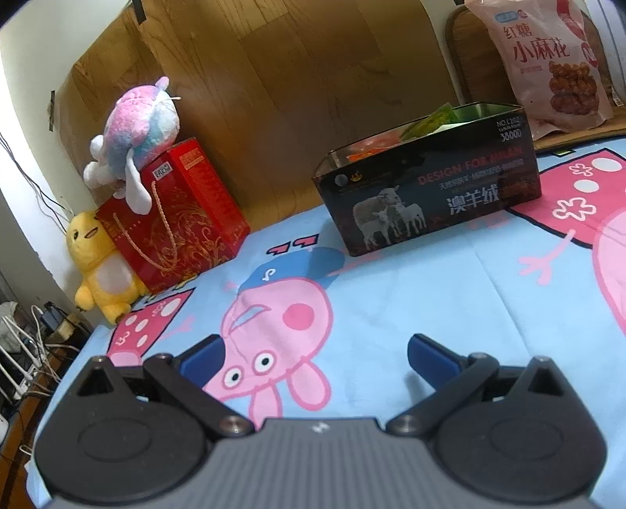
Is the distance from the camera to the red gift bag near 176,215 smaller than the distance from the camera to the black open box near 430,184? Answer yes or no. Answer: no
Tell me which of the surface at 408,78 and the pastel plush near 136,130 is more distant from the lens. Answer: the surface at 408,78
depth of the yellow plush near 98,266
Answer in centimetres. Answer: 40.8 centimetres
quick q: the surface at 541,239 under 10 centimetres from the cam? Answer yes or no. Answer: no
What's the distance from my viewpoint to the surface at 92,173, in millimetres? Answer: 359 millimetres
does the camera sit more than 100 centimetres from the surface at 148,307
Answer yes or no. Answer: no
